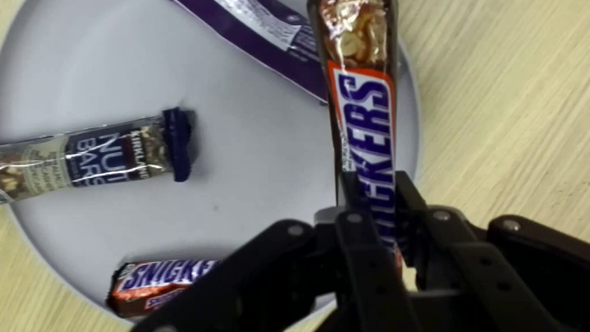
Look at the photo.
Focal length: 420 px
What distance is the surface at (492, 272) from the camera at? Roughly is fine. 9 cm
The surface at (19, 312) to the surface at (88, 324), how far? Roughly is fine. 5 cm
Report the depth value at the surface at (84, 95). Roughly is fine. 26 cm
